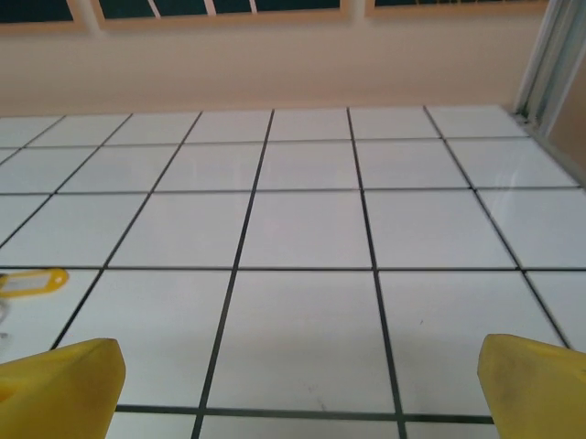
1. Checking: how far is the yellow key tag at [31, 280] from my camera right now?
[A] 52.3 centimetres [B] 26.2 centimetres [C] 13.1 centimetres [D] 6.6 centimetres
[B] 26.2 centimetres
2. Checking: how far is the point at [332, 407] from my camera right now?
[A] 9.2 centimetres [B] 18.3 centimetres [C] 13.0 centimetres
[B] 18.3 centimetres
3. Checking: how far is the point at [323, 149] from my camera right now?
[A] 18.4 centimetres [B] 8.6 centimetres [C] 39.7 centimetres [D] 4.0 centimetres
[C] 39.7 centimetres
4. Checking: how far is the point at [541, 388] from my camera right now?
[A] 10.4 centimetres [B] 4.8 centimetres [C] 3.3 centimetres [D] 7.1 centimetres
[D] 7.1 centimetres
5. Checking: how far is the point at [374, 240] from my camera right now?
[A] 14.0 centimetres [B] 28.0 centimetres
[B] 28.0 centimetres
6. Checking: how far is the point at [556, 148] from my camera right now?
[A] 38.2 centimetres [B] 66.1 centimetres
[A] 38.2 centimetres
